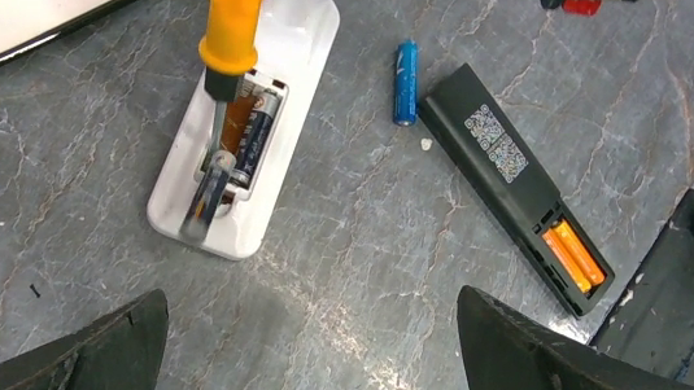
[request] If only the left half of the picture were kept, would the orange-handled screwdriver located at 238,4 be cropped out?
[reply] No.
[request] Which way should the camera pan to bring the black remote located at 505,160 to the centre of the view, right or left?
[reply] Right.
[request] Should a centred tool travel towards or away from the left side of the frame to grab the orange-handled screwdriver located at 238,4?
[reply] Towards.
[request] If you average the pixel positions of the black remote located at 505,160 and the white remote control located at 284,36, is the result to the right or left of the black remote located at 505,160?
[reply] Left.
